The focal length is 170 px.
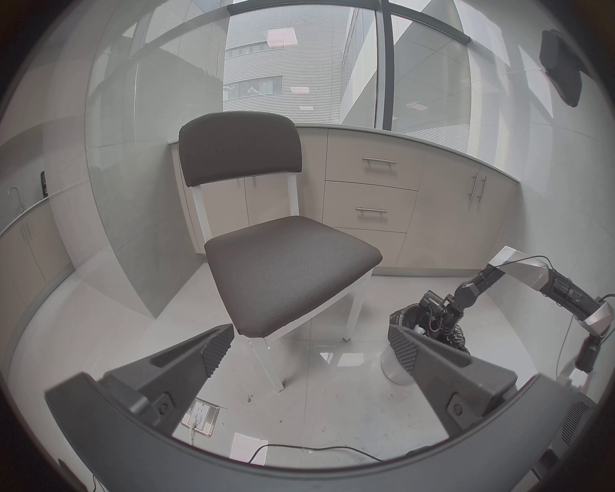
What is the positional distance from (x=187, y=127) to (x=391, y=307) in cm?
108.2

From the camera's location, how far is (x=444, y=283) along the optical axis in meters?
0.917

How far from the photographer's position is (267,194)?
74.5 centimetres

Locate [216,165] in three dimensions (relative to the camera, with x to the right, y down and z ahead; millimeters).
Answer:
(-247, -224, 387)

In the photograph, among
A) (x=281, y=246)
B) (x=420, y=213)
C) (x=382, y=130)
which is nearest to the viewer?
(x=281, y=246)

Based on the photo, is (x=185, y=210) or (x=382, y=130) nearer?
(x=382, y=130)

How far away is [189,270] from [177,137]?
780 millimetres

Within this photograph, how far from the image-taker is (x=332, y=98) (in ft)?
2.830

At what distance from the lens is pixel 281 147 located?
0.486 m

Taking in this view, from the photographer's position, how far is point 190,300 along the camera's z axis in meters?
0.760

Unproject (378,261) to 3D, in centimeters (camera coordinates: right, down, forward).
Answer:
(17.5, 3.4, 38.4)

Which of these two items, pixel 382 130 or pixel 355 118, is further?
pixel 355 118

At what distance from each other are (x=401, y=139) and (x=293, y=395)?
1062mm

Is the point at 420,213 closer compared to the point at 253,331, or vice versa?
the point at 253,331

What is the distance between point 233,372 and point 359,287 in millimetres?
549

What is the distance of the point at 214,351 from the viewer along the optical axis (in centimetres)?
7.0

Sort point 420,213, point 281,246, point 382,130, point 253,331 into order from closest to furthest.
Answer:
1. point 253,331
2. point 281,246
3. point 382,130
4. point 420,213

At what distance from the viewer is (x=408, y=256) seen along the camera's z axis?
33.75 inches

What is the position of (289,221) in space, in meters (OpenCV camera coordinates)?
(-0.061, -0.088, 0.558)

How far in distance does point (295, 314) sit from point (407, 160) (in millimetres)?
762

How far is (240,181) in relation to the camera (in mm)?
722

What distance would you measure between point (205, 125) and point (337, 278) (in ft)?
1.637

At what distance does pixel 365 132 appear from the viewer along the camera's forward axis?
57.0 centimetres
